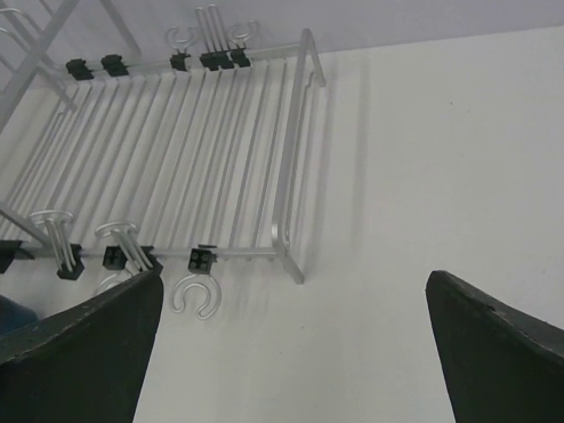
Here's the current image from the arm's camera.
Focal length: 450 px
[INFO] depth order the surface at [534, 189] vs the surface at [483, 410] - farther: surface at [534, 189]
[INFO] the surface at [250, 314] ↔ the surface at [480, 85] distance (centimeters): 39.5
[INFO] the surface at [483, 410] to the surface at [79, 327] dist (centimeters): 9.3
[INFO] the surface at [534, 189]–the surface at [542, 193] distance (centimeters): 0.9
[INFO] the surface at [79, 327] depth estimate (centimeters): 9.7
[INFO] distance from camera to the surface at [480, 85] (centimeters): 54.9
